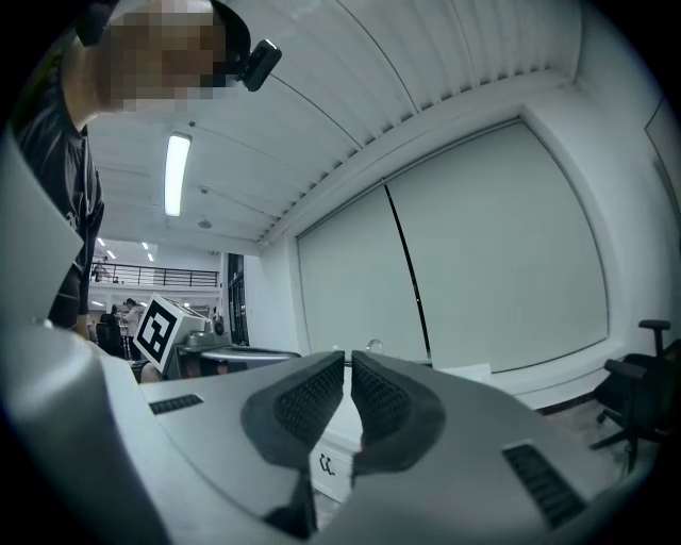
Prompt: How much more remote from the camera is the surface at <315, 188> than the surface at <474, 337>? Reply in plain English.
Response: Depth-wise, the surface at <315, 188> exceeds the surface at <474, 337> by 106 cm.

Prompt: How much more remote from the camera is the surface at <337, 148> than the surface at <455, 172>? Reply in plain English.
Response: Depth-wise, the surface at <337, 148> exceeds the surface at <455, 172> by 36 cm.

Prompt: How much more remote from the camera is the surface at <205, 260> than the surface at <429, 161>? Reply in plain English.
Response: Depth-wise, the surface at <205, 260> exceeds the surface at <429, 161> by 392 cm.

